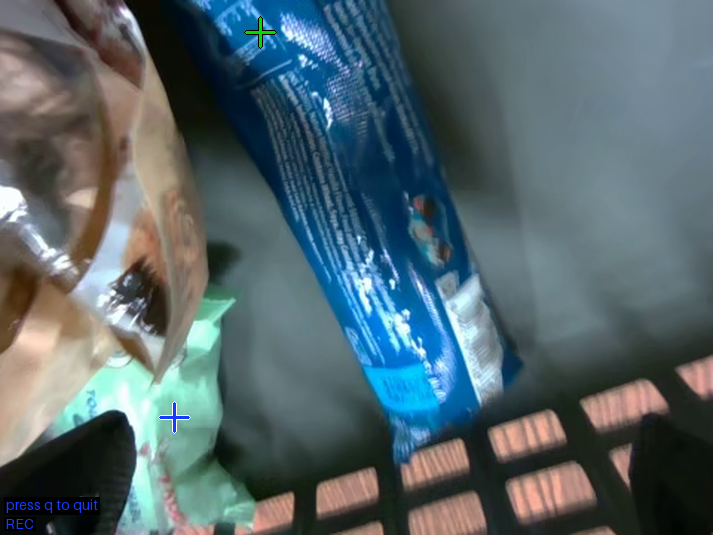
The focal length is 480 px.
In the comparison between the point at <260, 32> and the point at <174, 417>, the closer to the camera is the point at <260, 32>.
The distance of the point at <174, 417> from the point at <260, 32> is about twelve centimetres.
